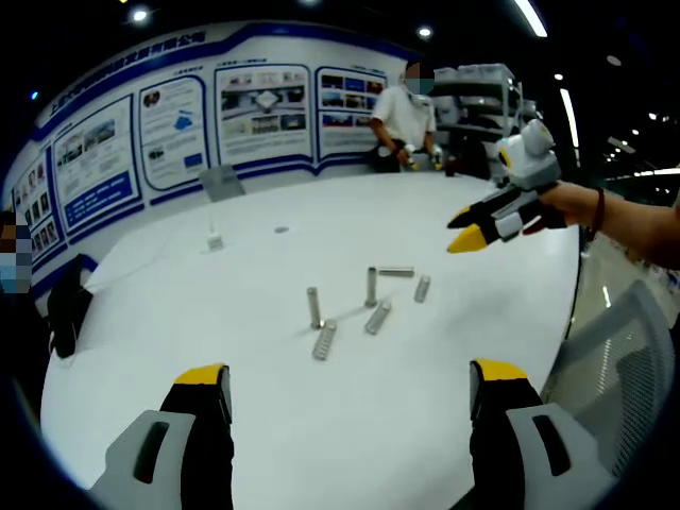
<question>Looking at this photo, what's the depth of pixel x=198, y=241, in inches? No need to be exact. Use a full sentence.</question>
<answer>From the viewpoint of this photo, pixel x=198, y=241 is 21 inches away.</answer>
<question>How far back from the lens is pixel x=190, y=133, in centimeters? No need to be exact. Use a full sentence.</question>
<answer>Pixel x=190, y=133 lies at roughly 145 centimeters from the camera.</answer>
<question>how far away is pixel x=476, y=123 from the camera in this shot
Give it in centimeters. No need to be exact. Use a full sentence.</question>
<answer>The estimated depth of pixel x=476, y=123 from the camera is 176 centimeters.</answer>
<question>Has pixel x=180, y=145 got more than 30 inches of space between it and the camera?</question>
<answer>yes</answer>
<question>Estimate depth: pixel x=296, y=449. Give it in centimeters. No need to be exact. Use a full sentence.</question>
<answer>From the viewpoint of this photo, pixel x=296, y=449 is 14 centimeters away.</answer>
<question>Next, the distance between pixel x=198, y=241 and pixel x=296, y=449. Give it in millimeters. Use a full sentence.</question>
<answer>Measured in 3D, the distance from pixel x=198, y=241 to pixel x=296, y=449 is 573 millimeters.</answer>
